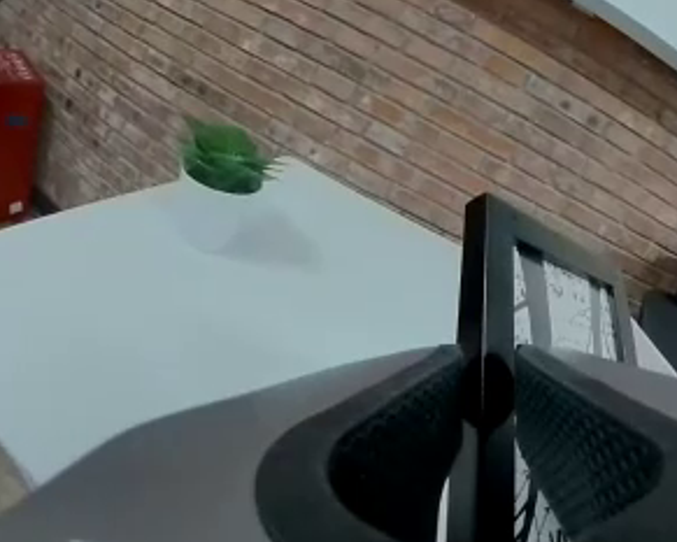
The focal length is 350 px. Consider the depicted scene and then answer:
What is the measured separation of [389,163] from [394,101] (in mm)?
157

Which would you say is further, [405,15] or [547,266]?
[405,15]

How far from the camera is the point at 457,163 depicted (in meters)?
0.792

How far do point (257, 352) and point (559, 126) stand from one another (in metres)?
0.775

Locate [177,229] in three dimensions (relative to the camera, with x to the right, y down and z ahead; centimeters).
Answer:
(-22.3, -4.9, 51.2)

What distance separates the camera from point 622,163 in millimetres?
647

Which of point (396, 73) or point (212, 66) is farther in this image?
point (212, 66)

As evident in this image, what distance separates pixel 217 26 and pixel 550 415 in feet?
3.629

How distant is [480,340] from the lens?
0.115 m

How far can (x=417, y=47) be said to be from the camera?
0.708 meters

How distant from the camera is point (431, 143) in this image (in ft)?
2.597

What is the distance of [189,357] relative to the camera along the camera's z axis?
1.211 ft

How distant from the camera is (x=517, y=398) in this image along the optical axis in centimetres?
10.7

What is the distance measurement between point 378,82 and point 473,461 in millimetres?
840

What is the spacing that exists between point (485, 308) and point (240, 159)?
38.6 centimetres

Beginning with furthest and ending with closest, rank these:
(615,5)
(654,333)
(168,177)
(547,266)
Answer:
(168,177) → (654,333) → (615,5) → (547,266)

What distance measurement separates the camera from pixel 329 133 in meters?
0.867

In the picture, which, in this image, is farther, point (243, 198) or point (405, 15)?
point (405, 15)

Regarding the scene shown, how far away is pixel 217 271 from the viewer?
485 mm

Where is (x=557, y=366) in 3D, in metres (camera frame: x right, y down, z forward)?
(0.059, 0.031, 0.089)

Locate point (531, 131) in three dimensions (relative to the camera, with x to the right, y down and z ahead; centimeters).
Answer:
(44.4, -32.3, 69.7)

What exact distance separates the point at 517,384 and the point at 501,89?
2.612ft

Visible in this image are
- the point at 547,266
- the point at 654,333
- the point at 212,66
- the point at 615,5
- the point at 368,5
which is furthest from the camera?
the point at 212,66
